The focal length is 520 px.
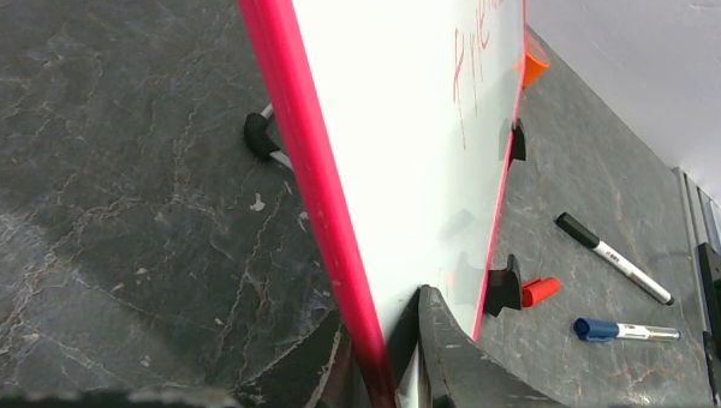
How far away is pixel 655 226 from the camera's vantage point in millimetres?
547

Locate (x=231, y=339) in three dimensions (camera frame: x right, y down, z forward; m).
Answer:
(-0.048, 0.051, 0.197)

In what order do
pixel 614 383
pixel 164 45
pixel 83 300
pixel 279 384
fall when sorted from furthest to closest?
pixel 614 383 > pixel 164 45 > pixel 83 300 > pixel 279 384

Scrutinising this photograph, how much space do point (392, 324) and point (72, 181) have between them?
144 millimetres

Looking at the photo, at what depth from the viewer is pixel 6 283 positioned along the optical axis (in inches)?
6.57

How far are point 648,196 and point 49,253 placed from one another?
2.003ft

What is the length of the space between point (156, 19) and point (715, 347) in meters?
0.52

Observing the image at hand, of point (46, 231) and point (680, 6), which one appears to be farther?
point (680, 6)

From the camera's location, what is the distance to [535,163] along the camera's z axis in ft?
1.48

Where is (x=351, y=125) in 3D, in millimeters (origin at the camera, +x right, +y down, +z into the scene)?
(-1, -14, 93)

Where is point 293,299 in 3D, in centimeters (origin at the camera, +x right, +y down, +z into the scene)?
(-2.8, 4.1, 22.3)

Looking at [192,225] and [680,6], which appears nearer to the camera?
[192,225]

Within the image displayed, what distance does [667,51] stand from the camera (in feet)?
2.28

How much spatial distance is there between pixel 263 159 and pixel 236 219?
43mm

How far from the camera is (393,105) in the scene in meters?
0.12

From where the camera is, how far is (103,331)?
17.4cm

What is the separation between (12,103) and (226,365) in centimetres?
12.7

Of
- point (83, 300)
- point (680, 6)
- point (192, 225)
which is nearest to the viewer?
point (83, 300)

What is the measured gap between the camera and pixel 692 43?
680 millimetres

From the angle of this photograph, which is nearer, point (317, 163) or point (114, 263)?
point (317, 163)

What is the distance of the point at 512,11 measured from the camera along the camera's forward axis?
33.8 centimetres

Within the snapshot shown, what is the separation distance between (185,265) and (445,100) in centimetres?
11.6

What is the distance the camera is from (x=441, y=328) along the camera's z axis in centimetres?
10.8
